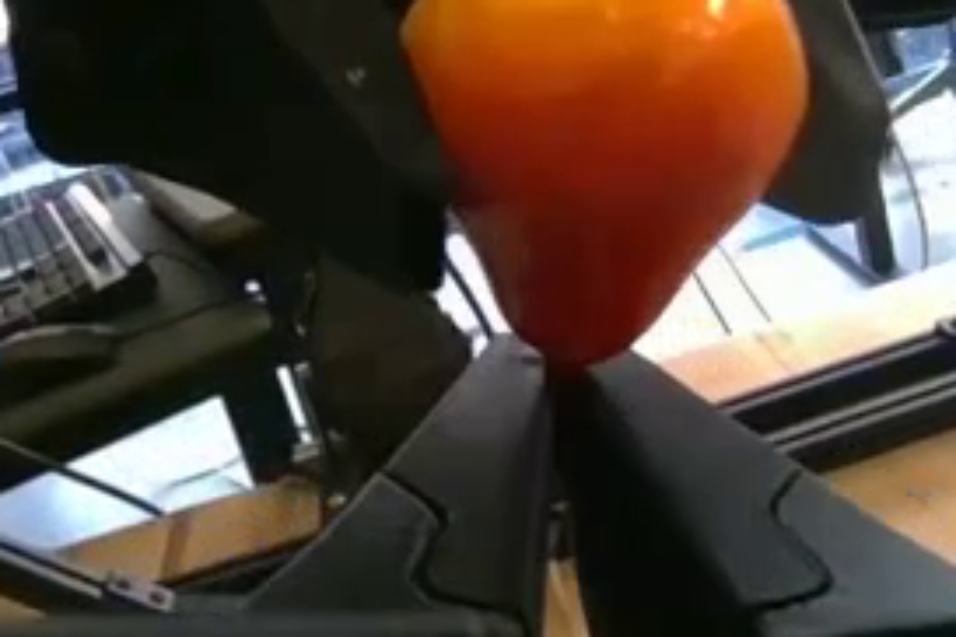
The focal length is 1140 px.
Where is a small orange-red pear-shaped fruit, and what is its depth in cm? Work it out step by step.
Position in the image: (604, 50)
Edge pixels: (459, 175), (805, 60)
Size in the image = √((805 − 459)² + (175 − 60)²) = 365 px
Actual size ≈ 2.6 cm
Depth = focal length × actual size / size in the image = 1140 × 2.6 / 365 = 8.1 cm
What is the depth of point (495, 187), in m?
0.080
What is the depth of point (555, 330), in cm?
9.0
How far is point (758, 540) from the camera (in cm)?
6.5
